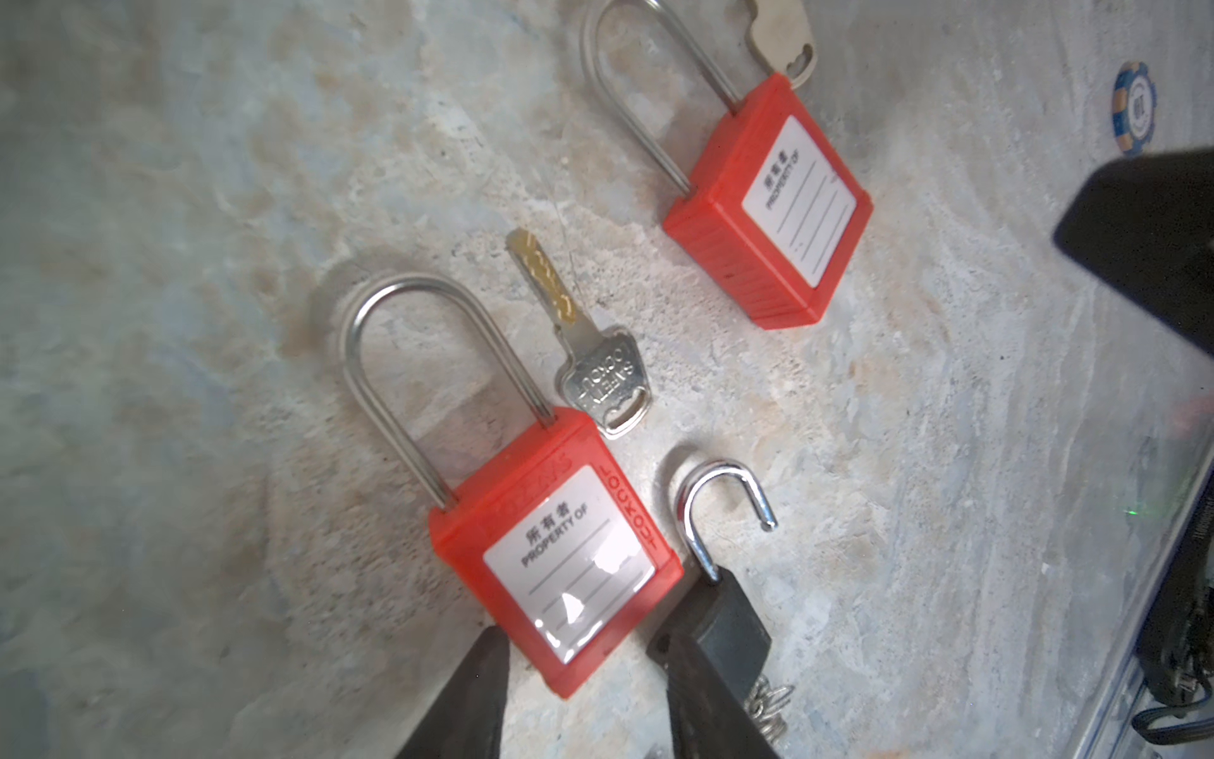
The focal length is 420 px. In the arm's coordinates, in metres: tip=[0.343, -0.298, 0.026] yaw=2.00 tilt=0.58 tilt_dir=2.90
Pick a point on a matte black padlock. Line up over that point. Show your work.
Matte black padlock: at (714, 615)
Spot straight below the gripper: (581, 648)
Offset right in the picture ≈ 0.042 m
Offset up in the picture ≈ -0.003 m
Picture right, in the arm's axes = (cos(yaw), sin(yaw)) = (cos(2.00), sin(2.00)) = (-0.416, 0.909)
Picture up, in the arm's axes = (-sin(yaw), cos(yaw)) = (-0.909, -0.416)
Move = offset right * picture right + offset up * picture up = 0.042 * (-0.416, 0.909) + (-0.003) * (-0.909, -0.416) = (-0.015, 0.039) m
New position = tip + move = (0.343, -0.298) + (-0.015, 0.039) = (0.328, -0.259) m
Length of the move = sqrt((-0.015)^2 + 0.039^2) = 0.042 m
Lined up before the move (within 0.02 m)? 0.042 >= 0.02, so no
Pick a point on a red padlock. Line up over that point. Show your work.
Red padlock: at (545, 533)
Spot straight below the gripper: (581, 648)
Offset right in the picture ≈ -0.010 m
Offset up in the picture ≈ 0.027 m
Picture right, in the arm's axes = (cos(yaw), sin(yaw)) = (cos(2.00), sin(2.00)) = (-0.416, 0.909)
Picture up, in the arm's axes = (-sin(yaw), cos(yaw)) = (-0.909, -0.416)
Move = offset right * picture right + offset up * picture up = -0.010 * (-0.416, 0.909) + 0.027 * (-0.909, -0.416) = (-0.020, -0.020) m
New position = tip + move = (0.343, -0.298) + (-0.020, -0.020) = (0.323, -0.318) m
Length of the move = sqrt((-0.020)^2 + (-0.020)^2) = 0.028 m
Lined up before the move (within 0.02 m)? 0.028 >= 0.02, so no
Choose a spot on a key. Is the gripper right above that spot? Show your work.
Key: at (600, 381)
Spot straight below the gripper: (581, 648)
Offset right in the picture ≈ 0.010 m
Offset up in the picture ≈ 0.056 m
Picture right, in the arm's axes = (cos(yaw), sin(yaw)) = (cos(2.00), sin(2.00)) = (-0.416, 0.909)
Picture up, in the arm's axes = (-sin(yaw), cos(yaw)) = (-0.909, -0.416)
Move = offset right * picture right + offset up * picture up = 0.010 * (-0.416, 0.909) + 0.056 * (-0.909, -0.416) = (-0.055, -0.014) m
New position = tip + move = (0.343, -0.298) + (-0.055, -0.014) = (0.288, -0.312) m
Length of the move = sqrt((-0.055)^2 + (-0.014)^2) = 0.057 m
Lined up (within 0.02 m)? 0.057 >= 0.02, so no
